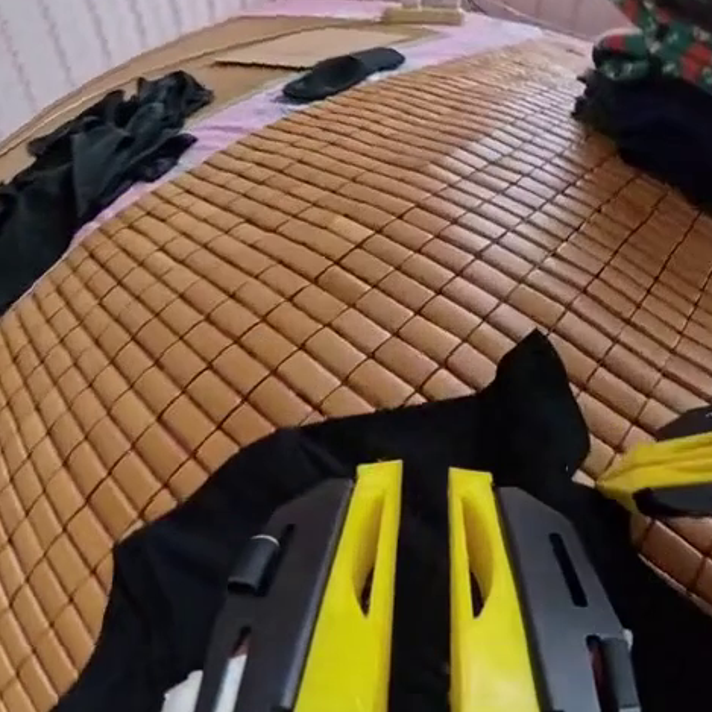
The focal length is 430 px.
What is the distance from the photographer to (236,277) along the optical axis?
370mm

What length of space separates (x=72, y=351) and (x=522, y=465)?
0.39 metres

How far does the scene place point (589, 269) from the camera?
0.34m

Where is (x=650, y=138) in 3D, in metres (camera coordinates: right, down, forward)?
(0.366, -0.316, 0.456)

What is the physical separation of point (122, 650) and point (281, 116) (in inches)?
25.81

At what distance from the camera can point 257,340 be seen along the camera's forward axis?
32.1cm

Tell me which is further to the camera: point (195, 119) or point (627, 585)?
point (195, 119)

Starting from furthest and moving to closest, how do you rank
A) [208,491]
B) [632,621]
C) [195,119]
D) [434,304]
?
1. [195,119]
2. [434,304]
3. [208,491]
4. [632,621]

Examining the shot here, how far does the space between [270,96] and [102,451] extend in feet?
2.06

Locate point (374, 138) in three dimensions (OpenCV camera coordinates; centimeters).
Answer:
(1.4, -27.2, 51.1)

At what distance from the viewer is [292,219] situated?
414 millimetres

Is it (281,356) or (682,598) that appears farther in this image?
(281,356)

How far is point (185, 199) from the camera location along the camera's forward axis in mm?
473

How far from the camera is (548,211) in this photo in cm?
39.3

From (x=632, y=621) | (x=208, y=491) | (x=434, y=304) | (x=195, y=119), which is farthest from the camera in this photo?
(x=195, y=119)

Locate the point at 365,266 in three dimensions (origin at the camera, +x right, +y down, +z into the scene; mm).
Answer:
(6, -75, 358)

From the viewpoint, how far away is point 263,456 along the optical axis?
0.847 feet

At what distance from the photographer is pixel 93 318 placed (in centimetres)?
37.4

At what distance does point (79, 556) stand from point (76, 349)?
191 mm

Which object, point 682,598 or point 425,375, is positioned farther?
point 425,375

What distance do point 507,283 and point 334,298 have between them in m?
0.14

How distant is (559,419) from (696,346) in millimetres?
160

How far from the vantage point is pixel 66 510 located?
25.8 centimetres
